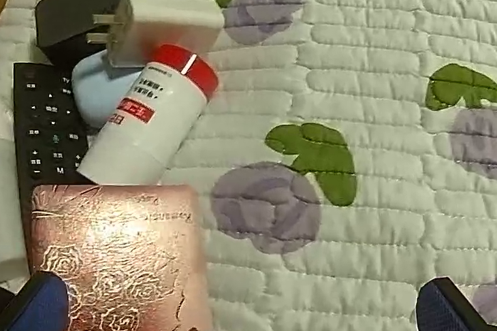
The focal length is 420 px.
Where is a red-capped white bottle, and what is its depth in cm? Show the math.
Location: (133, 150)
Opposite edges: (119, 102), (182, 141)
Span in the image = √((182 − 119)² + (141 − 102)²) = 74 px
Actual span ≈ 3.4 cm
Distance from the camera = focal length × actual span ÷ span in the image = 420 × 3.4 ÷ 74 = 19.3 cm
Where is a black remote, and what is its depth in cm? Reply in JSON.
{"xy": [49, 129], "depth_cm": 20.4}
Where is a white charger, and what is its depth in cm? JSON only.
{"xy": [143, 22], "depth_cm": 18.8}
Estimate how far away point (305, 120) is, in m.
0.196
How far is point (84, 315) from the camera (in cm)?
14.3
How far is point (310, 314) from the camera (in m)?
0.157
